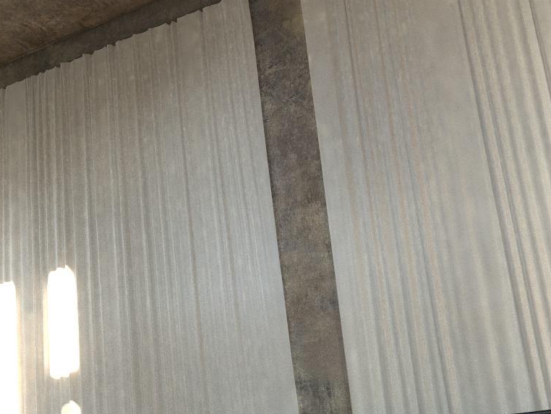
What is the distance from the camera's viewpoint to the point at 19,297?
490 inches

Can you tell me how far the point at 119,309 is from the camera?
37.2ft

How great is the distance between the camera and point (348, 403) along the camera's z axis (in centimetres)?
931

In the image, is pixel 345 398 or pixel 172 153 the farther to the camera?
pixel 172 153

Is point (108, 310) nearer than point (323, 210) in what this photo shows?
No

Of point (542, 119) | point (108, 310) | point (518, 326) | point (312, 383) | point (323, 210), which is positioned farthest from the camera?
point (108, 310)

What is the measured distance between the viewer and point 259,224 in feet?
34.7

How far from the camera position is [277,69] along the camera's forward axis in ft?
37.5

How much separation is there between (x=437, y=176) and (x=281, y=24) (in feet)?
13.7

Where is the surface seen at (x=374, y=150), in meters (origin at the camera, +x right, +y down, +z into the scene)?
(1.55, -0.88, 10.07)

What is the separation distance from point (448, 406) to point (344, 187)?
370 cm

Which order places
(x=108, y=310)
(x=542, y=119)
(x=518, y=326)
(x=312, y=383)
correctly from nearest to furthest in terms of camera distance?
(x=518, y=326) < (x=542, y=119) < (x=312, y=383) < (x=108, y=310)

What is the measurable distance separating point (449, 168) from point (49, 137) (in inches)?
317

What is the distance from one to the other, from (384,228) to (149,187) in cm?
458

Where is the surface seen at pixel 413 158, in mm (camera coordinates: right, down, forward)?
(2089, -722, 9689)

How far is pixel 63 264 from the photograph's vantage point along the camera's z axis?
12.2 metres

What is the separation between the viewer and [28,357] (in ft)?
39.3

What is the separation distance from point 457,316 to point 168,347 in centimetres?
487

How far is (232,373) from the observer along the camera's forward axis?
10.1 m

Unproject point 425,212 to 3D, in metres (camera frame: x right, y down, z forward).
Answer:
(2.23, 0.08, 9.42)

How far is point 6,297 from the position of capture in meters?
12.6

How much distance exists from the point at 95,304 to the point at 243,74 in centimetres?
490

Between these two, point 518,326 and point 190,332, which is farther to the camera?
point 190,332
